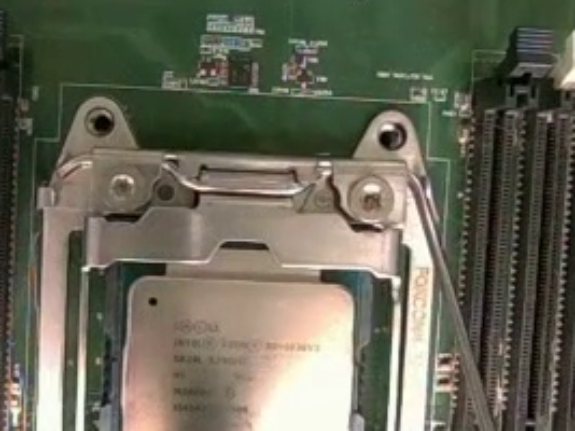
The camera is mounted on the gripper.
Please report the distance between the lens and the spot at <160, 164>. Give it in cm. ~16.0 centimeters
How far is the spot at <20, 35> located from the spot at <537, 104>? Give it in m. ~0.099 meters
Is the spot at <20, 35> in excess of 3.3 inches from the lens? yes
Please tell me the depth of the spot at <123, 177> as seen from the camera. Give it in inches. ~6.1 inches
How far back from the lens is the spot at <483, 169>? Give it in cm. ~17.2 centimeters
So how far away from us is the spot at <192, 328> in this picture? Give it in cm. ~15.8 centimeters
